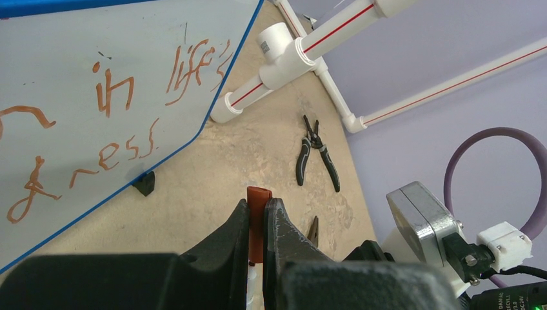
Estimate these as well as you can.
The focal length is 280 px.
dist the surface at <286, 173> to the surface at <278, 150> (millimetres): 44
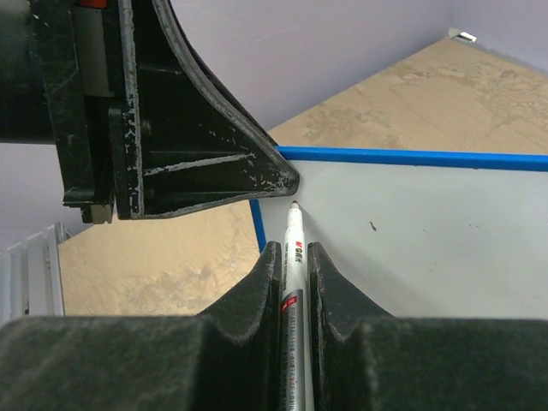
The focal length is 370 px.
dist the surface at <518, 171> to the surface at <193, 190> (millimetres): 144
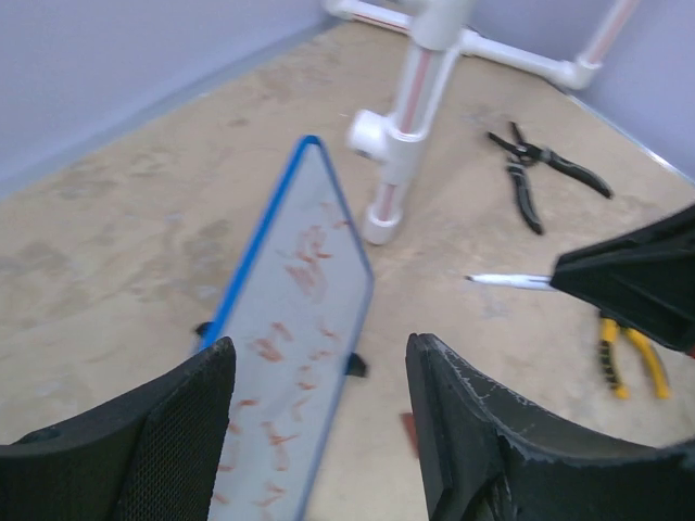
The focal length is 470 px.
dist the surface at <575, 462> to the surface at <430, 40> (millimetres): 284
